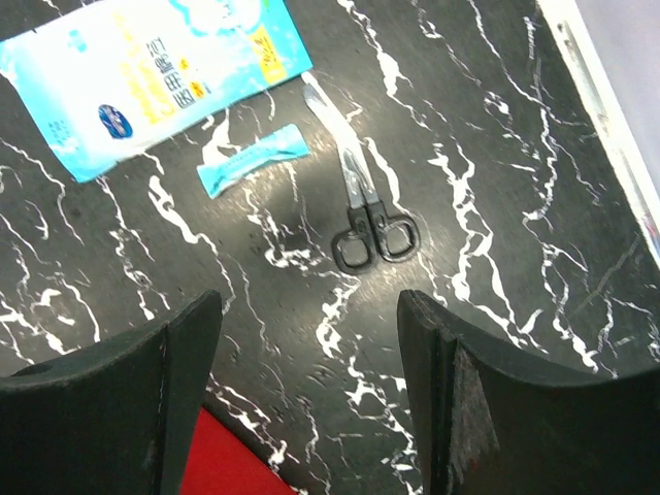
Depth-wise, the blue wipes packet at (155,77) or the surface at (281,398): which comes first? the blue wipes packet at (155,77)
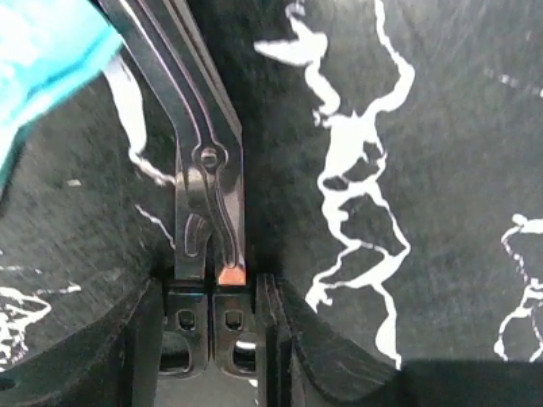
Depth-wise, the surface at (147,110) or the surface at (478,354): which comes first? the surface at (147,110)
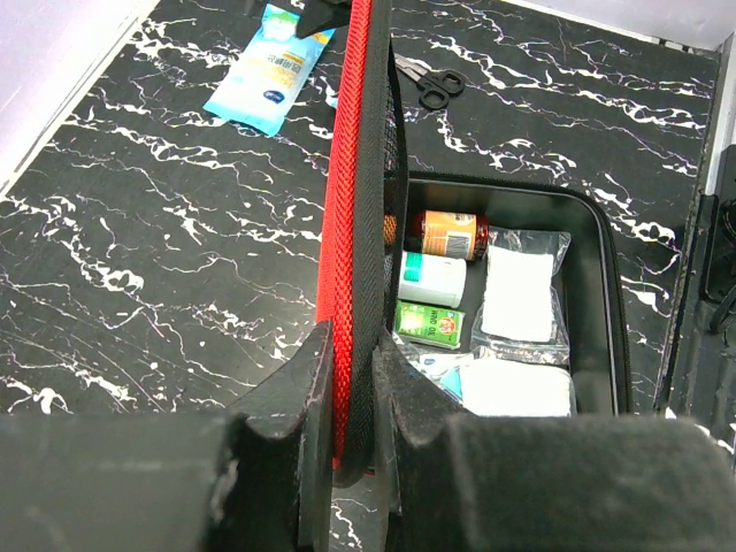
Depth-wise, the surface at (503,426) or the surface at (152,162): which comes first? the surface at (503,426)
